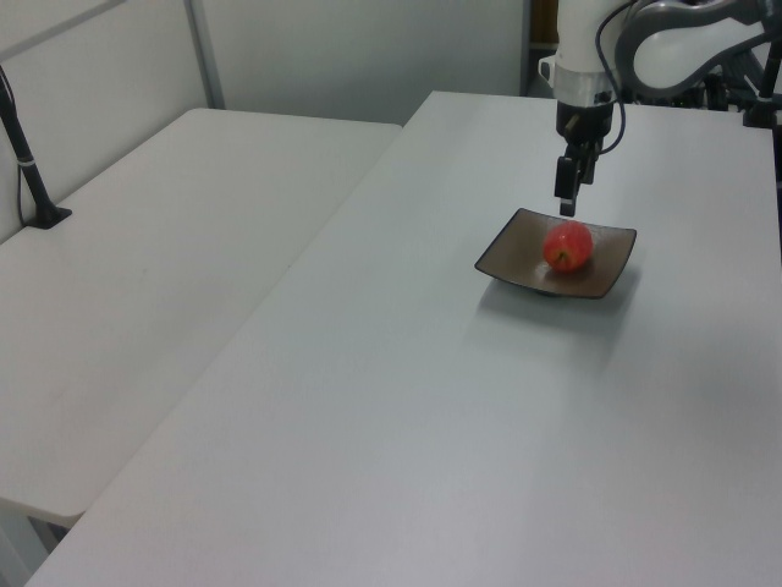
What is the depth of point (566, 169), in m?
1.013
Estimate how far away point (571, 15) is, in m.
0.908
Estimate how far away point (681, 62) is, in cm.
81.8
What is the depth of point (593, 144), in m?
1.057
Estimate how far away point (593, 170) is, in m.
1.124
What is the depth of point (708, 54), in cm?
81.3
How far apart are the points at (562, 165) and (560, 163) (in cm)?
0.5
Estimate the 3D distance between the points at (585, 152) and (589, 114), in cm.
6.9
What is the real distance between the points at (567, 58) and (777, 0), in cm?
24.9
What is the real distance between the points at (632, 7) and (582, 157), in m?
0.208
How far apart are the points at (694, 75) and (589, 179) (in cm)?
31.5
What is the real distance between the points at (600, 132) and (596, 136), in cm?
0.7
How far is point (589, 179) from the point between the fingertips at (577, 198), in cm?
4.5
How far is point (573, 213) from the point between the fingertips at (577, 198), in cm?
5.1
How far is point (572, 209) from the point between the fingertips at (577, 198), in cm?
5.1
